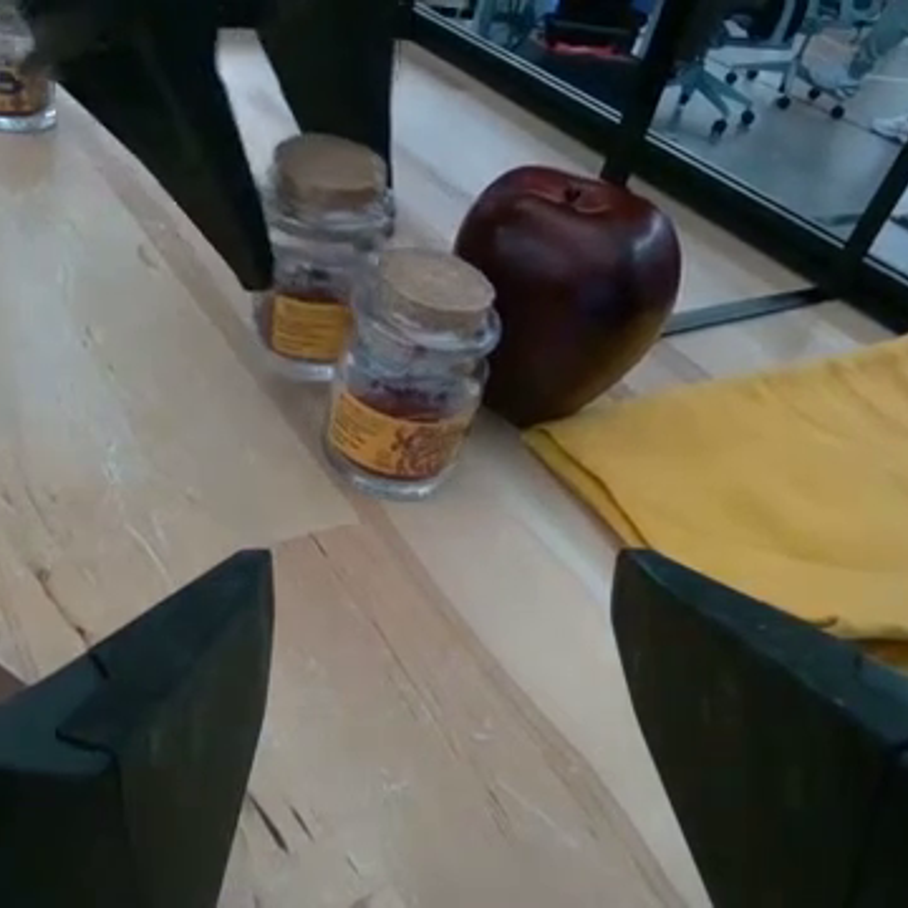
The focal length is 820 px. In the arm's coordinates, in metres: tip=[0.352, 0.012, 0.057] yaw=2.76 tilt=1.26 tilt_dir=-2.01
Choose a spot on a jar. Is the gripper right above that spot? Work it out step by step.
Jar: pixel (409, 382)
Going straight down, the gripper lands at: (373, 843)
Error right in the picture ≈ 0.003 m
Error up in the picture ≈ 0.098 m
Picture right, in the arm's axes = (cos(yaw), sin(yaw)) = (cos(2.76), sin(2.76)) = (-0.928, 0.372)
Picture up, in the arm's axes = (-sin(yaw), cos(yaw)) = (-0.372, -0.928)
Move = error right × picture right + error up × picture up = 0.003 × (-0.928, 0.372) + 0.098 × (-0.372, -0.928) = (-0.039, -0.090) m
Target = tip + move = (0.352, 0.012) + (-0.039, -0.090) = (0.313, -0.078) m
Distance to move = √((-0.039)² + (-0.090)²) = 0.098 m
Lined up (within 0.02 m)? 0.098 ≥ 0.02, so no
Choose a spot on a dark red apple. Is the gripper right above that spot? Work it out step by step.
Dark red apple: pixel (571, 243)
Going straight down, the gripper lands at: (373, 843)
Error right in the picture ≈ 0.043 m
Error up in the picture ≈ 0.136 m
Picture right, in the arm's axes = (cos(yaw), sin(yaw)) = (cos(2.76), sin(2.76)) = (-0.928, 0.372)
Picture up, in the arm's axes = (-sin(yaw), cos(yaw)) = (-0.372, -0.928)
Move = error right × picture right + error up × picture up = 0.043 × (-0.928, 0.372) + 0.136 × (-0.372, -0.928) = (-0.090, -0.110) m
Target = tip + move = (0.352, 0.012) + (-0.090, -0.110) = (0.262, -0.098) m
Distance to move = √((-0.090)² + (-0.110)²) = 0.142 m
Lined up (within 0.02 m)? 0.142 ≥ 0.02, so no
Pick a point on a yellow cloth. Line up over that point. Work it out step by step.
Yellow cloth: pixel (868, 483)
Going straight down, the gripper lands at: (373, 843)
Error right in the picture ≈ 0.167 m
Error up in the picture ≈ 0.132 m
Picture right, in the arm's axes = (cos(yaw), sin(yaw)) = (cos(2.76), sin(2.76)) = (-0.928, 0.372)
Picture up, in the arm's axes = (-sin(yaw), cos(yaw)) = (-0.372, -0.928)
Move = error right × picture right + error up × picture up = 0.167 × (-0.928, 0.372) + 0.132 × (-0.372, -0.928) = (-0.204, -0.060) m
Target = tip + move = (0.352, 0.012) + (-0.204, -0.060) = (0.148, -0.048) m
Distance to move = √((-0.204)² + (-0.060)²) = 0.213 m
Lined up before moving (within 0.02 m)? 0.213 ≥ 0.02, so no
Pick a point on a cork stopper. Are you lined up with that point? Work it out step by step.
Cork stopper: pixel (331, 172)
Going straight down, the gripper lands at: (373, 843)
Error right in the picture ≈ -0.023 m
Error up in the picture ≈ 0.141 m
Picture right, in the arm's axes = (cos(yaw), sin(yaw)) = (cos(2.76), sin(2.76)) = (-0.928, 0.372)
Picture up, in the arm's axes = (-sin(yaw), cos(yaw)) = (-0.372, -0.928)
Move = error right × picture right + error up × picture up = -0.023 × (-0.928, 0.372) + 0.141 × (-0.372, -0.928) = (-0.031, -0.139) m
Target = tip + move = (0.352, 0.012) + (-0.031, -0.139) = (0.321, -0.127) m
Distance to move = √((-0.031)² + (-0.139)²) = 0.142 m
Lined up (within 0.02 m)? 0.142 ≥ 0.02, so no
